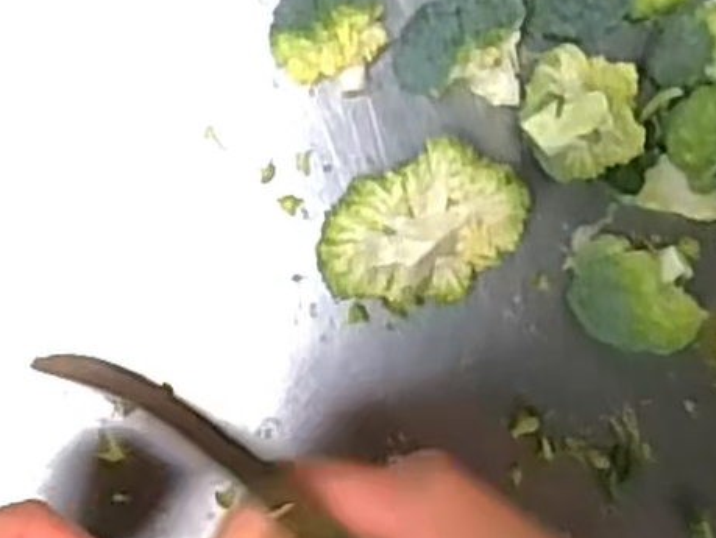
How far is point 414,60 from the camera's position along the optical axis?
46.1cm

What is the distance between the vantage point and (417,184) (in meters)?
0.47

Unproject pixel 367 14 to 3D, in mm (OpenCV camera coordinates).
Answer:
(4, -100, 455)

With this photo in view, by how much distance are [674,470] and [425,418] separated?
0.11 meters

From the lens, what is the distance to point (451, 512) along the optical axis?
33.3 centimetres

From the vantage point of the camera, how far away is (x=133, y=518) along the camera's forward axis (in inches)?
19.32

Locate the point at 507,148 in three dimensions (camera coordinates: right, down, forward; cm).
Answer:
(6.4, -5.2, 49.9)

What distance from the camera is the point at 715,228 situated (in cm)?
50.7

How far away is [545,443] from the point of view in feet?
1.65

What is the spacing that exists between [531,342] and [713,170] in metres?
0.10

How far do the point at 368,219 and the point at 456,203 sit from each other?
0.119 ft

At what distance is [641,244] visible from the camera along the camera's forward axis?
0.50m

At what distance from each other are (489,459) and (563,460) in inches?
1.28

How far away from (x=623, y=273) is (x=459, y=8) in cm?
12.6

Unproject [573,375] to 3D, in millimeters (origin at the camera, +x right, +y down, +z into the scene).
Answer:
(92, 45, 504)

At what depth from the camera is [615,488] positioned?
509mm

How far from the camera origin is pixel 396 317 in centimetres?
49.3

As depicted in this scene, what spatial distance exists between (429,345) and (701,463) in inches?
5.19
